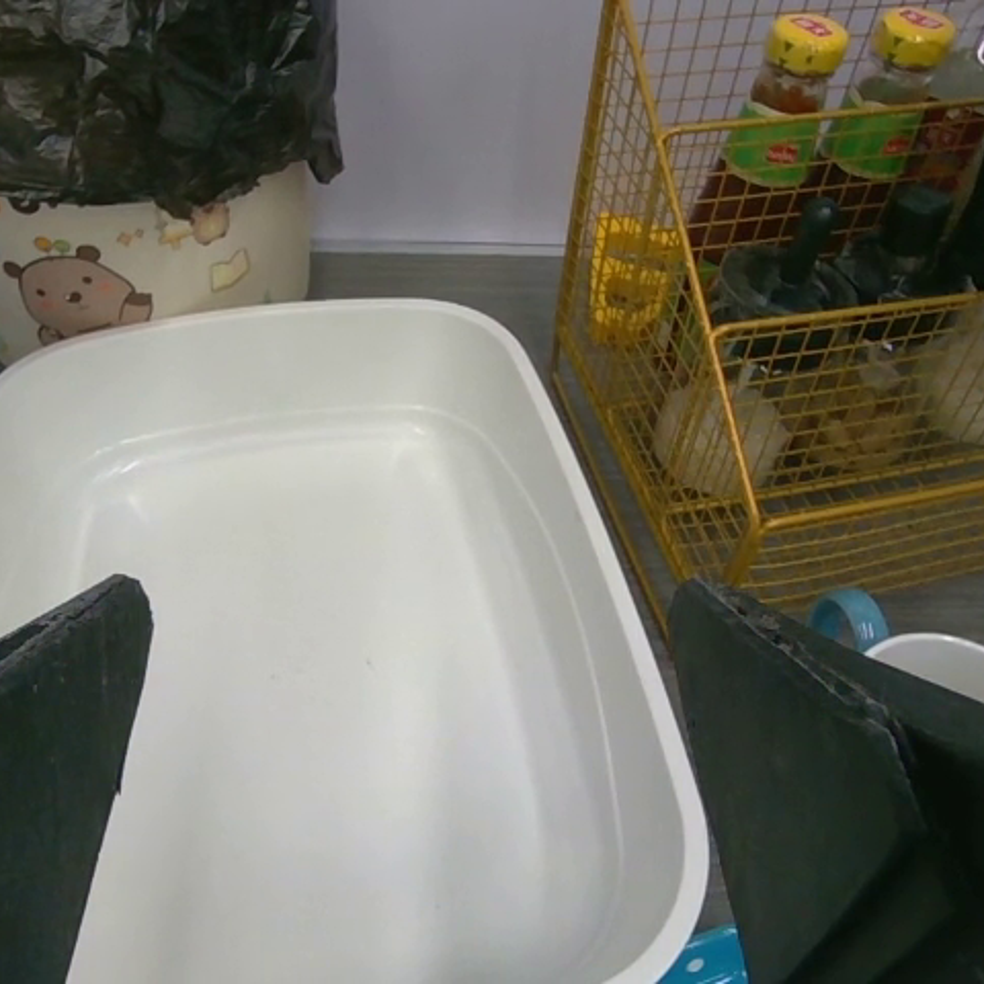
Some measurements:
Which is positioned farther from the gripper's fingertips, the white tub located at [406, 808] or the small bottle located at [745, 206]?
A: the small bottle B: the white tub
A: the small bottle
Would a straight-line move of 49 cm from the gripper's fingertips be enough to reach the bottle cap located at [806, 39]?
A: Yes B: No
A: Yes
